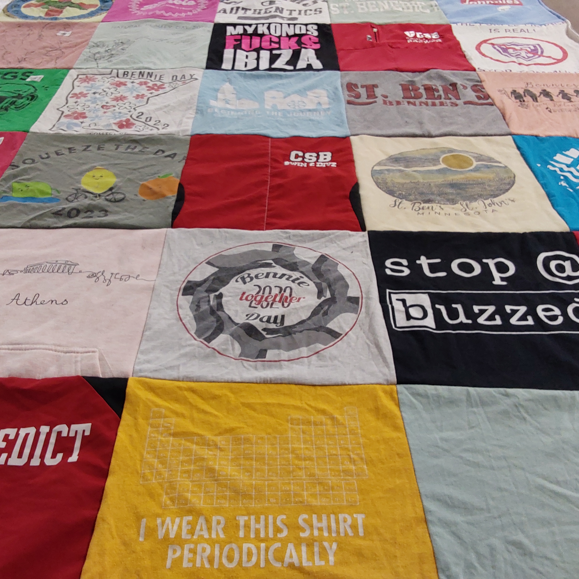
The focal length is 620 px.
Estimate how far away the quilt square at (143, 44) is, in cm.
168.1
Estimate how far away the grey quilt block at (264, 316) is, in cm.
90.6
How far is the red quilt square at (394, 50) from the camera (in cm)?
165.8
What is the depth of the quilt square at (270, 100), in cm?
140.8
